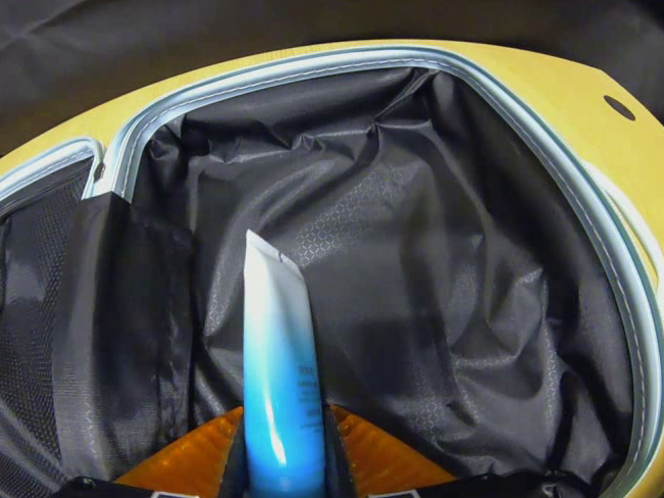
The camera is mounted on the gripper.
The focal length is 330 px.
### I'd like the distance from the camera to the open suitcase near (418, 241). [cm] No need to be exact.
Maybe 19 centimetres.

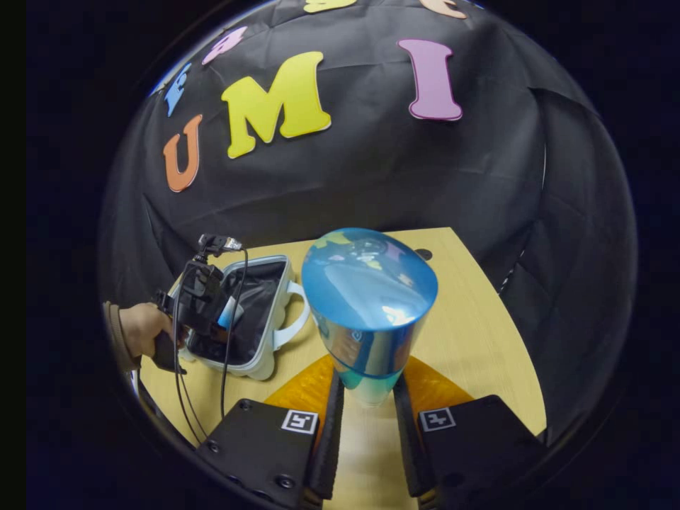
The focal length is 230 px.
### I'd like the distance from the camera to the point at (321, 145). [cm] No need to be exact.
Maybe 56 centimetres.

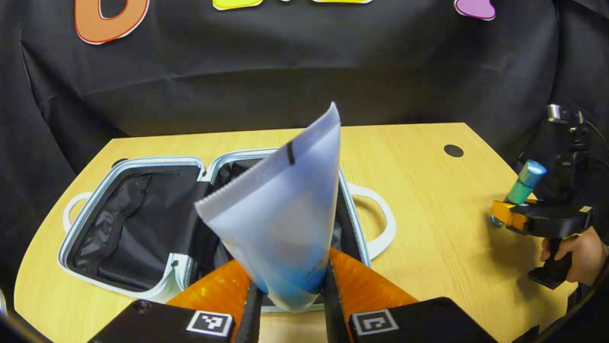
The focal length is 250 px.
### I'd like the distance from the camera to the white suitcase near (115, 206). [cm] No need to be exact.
Maybe 34 centimetres.

